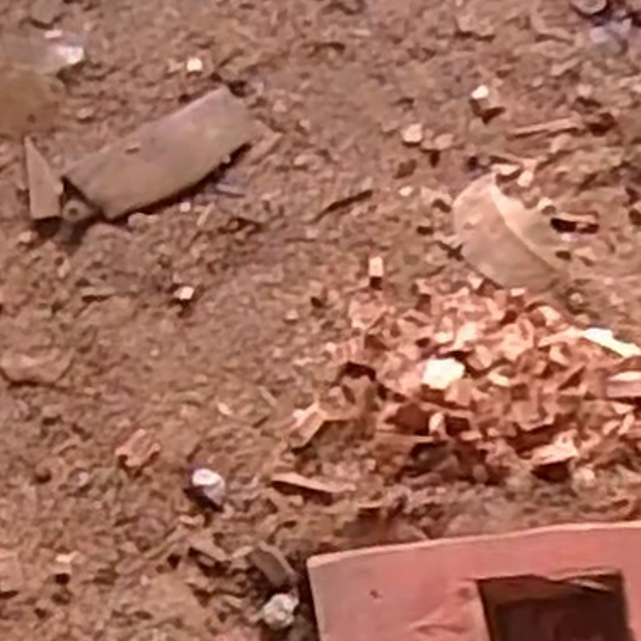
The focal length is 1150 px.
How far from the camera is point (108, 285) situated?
547 millimetres

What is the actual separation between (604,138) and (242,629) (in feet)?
0.961

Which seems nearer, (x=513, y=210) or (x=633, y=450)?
(x=633, y=450)

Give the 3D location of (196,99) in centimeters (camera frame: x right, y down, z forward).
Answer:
(-6.3, -11.2, 57.4)

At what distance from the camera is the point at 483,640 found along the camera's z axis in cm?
45.9

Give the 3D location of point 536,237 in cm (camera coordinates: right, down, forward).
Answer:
(10.3, -4.0, 55.4)

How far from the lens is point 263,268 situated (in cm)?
55.2

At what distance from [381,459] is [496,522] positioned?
55 mm

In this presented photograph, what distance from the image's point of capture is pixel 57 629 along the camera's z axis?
1.635ft

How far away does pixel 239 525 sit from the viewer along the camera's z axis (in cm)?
51.0

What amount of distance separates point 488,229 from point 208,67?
164mm

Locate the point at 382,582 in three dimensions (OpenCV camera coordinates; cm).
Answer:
(2.4, 10.2, 46.1)

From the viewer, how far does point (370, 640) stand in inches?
17.92

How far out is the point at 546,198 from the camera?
56.5 cm

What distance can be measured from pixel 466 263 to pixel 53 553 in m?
0.232

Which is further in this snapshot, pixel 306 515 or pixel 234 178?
pixel 234 178

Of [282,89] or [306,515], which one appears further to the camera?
[282,89]

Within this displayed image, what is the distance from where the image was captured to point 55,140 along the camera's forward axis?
1.882ft

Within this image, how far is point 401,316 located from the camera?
0.543 meters

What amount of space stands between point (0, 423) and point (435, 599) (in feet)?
0.700

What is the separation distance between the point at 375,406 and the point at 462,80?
182 millimetres
